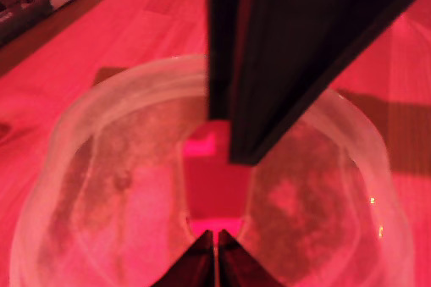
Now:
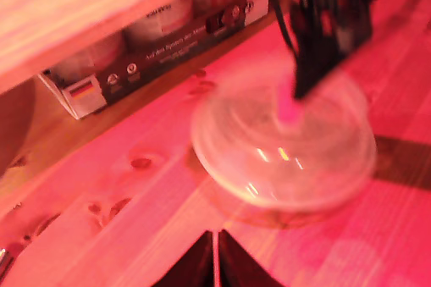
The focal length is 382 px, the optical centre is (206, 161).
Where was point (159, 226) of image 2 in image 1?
out of view
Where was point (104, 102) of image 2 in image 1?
out of view
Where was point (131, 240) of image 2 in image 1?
out of view
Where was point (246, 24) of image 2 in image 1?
[56, 4]
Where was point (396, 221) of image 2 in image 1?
out of view
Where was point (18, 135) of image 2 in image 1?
out of view
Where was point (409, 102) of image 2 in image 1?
[368, 93]
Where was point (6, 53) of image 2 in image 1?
out of view
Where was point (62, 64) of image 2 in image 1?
out of view
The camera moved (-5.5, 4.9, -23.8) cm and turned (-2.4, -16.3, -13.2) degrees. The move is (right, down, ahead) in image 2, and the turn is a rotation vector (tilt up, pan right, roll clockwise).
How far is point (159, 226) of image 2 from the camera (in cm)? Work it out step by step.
Match in image 1: out of view, so can't triangulate
Estimated depth ≈ 38.3 cm
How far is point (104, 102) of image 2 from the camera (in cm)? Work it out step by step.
Match in image 1: out of view, so can't triangulate
Estimated depth ≈ 47.5 cm
